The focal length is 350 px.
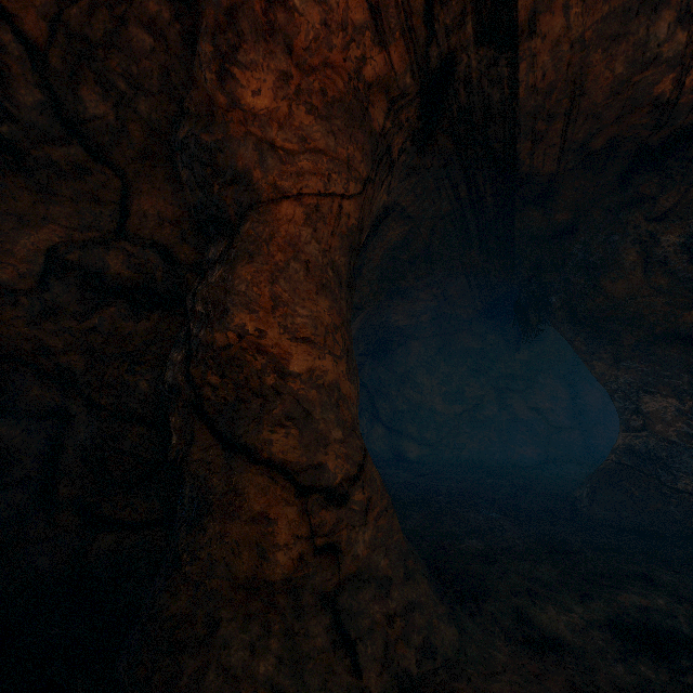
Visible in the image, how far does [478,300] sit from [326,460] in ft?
26.7

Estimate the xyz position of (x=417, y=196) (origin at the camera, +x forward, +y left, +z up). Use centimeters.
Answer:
(515, -105, 223)

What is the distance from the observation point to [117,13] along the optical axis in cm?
271

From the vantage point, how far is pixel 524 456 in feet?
36.2

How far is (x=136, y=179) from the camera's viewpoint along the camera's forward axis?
11.0 feet

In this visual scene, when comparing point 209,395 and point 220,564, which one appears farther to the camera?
point 209,395

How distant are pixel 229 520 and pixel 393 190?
4098 mm

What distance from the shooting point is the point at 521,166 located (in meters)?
3.98

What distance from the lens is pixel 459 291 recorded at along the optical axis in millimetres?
8945

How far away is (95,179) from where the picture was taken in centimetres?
320

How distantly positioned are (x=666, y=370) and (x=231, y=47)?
7.13 m

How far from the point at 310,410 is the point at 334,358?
489 millimetres

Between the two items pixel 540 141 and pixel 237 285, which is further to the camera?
pixel 540 141

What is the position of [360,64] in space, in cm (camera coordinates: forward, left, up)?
(290, -11, 236)

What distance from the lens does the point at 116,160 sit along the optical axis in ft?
10.5

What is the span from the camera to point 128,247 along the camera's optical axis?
11.2 feet

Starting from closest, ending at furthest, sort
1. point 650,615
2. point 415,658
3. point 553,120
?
point 415,658 → point 650,615 → point 553,120

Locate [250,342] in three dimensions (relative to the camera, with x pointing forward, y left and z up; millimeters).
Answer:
(2557, 707, 28)

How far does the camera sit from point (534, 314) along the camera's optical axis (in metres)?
7.11

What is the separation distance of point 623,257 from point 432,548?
472cm

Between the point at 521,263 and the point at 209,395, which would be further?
the point at 521,263

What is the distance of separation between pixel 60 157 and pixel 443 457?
10.9m

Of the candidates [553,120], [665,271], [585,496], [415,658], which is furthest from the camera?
[585,496]
